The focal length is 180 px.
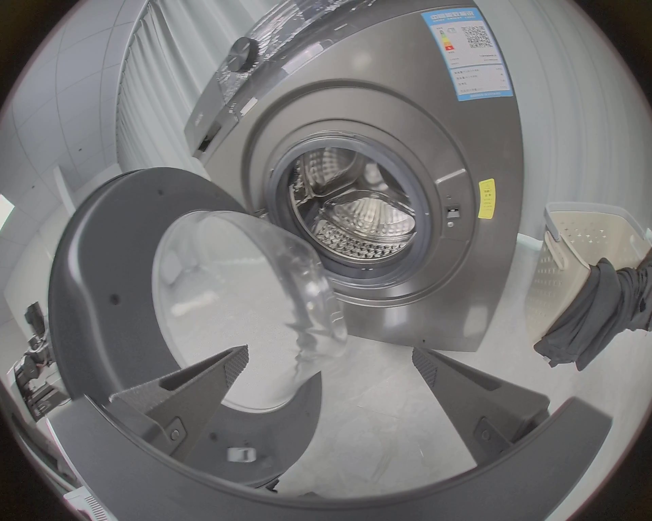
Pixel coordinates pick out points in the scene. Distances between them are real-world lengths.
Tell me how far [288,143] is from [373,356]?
24.68 inches

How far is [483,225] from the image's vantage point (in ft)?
0.612

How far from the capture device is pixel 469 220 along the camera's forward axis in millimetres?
198

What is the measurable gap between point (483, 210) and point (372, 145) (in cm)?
16.7

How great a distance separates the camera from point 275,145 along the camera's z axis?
258mm

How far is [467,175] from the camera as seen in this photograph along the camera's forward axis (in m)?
0.164

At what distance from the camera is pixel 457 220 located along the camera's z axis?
8.21 inches

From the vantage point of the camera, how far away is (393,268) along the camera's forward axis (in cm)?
33.8

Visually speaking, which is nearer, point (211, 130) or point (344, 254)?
point (211, 130)

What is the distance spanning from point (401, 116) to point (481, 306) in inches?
13.70

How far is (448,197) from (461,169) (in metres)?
0.042

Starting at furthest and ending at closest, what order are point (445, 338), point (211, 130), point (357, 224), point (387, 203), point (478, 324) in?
1. point (357, 224)
2. point (387, 203)
3. point (445, 338)
4. point (478, 324)
5. point (211, 130)

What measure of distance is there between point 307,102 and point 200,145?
28.8 centimetres

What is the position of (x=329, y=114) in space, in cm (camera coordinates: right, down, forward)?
(0.4, -19.4, 19.2)

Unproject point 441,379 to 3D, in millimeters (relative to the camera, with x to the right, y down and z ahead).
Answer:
(57, 59, 68)

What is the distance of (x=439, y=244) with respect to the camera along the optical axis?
24.6 cm

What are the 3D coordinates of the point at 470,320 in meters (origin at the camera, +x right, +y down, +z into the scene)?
(0.307, 0.127, 0.303)

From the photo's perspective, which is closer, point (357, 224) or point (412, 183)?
point (412, 183)

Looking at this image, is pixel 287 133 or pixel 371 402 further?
pixel 371 402

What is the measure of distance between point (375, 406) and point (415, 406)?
4.44 inches

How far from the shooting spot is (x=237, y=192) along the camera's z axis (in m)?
0.367

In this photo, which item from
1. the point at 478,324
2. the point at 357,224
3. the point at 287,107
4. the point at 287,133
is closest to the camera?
the point at 287,107

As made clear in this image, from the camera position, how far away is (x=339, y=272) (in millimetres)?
422
